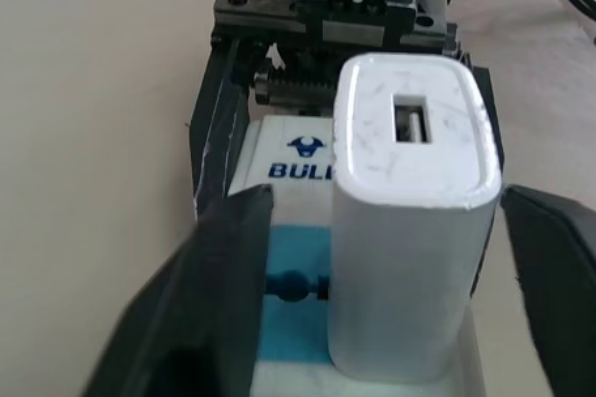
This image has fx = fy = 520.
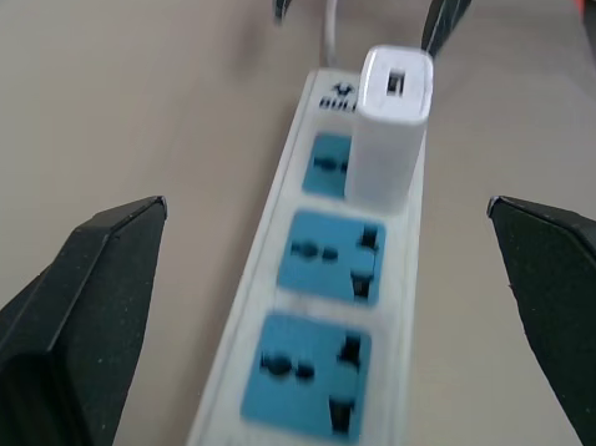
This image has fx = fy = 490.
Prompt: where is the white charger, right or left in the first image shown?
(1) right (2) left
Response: (1)

